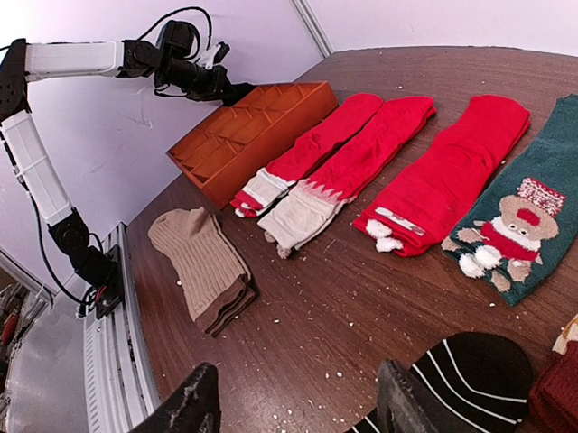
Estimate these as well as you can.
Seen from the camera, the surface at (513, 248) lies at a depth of 18.6 centimetres.
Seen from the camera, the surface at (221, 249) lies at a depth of 37.2 centimetres.
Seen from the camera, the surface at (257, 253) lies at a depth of 34.6 centimetres.
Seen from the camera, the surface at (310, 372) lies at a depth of 21.6 centimetres.
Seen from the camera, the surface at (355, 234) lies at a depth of 29.2 centimetres.
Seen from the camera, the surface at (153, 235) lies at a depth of 48.9 centimetres.
